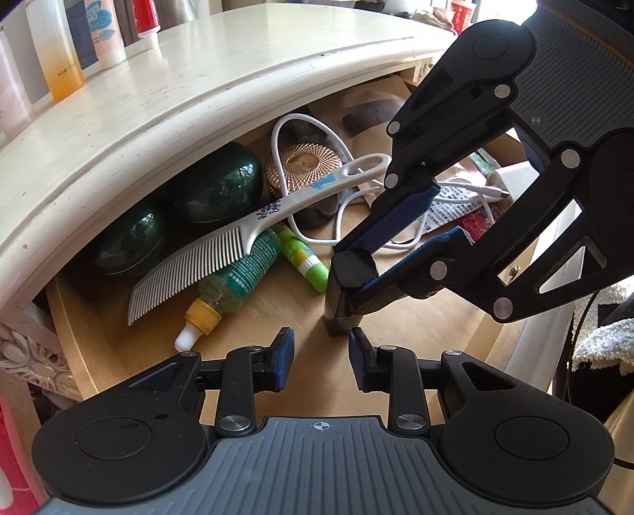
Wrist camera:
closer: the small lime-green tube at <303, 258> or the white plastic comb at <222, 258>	The white plastic comb.
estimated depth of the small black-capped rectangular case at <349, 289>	0.126m.
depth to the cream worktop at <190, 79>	0.139m.
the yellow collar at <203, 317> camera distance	0.165m.
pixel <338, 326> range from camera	0.169m.
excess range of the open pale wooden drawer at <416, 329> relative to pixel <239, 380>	0.107m.
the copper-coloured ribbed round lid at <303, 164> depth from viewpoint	0.206m.
